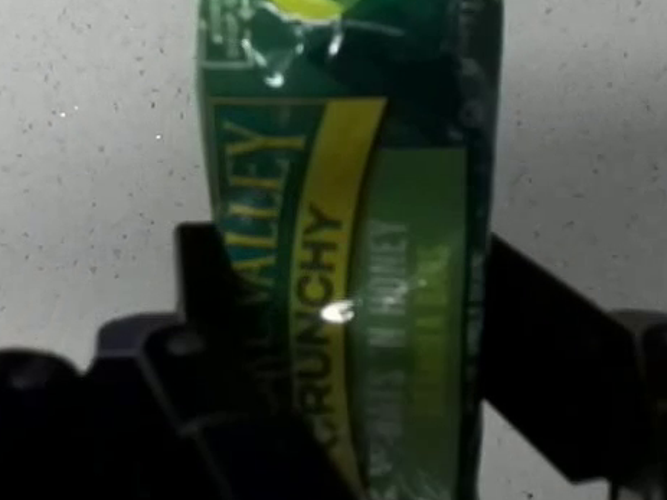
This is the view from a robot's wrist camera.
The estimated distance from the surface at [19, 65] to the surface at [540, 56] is 239 mm.
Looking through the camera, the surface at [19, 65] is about 473 mm away.
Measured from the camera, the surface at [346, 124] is 136 mm away.
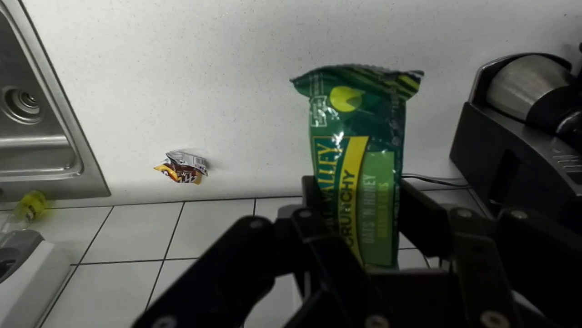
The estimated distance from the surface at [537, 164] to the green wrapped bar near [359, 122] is 593 mm.
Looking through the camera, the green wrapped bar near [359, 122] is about 135 mm away.
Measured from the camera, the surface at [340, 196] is 142 mm away.
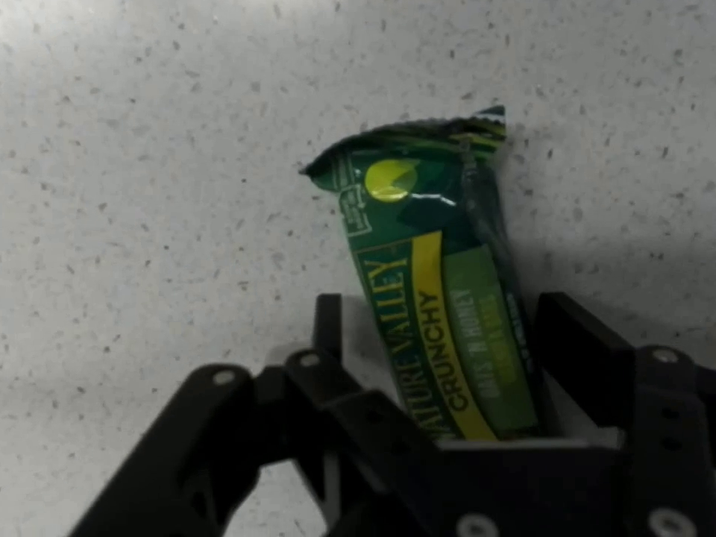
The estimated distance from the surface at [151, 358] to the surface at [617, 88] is 169 mm.
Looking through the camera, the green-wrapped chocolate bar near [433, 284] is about 147 mm away.
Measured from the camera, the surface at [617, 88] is 151 mm away.
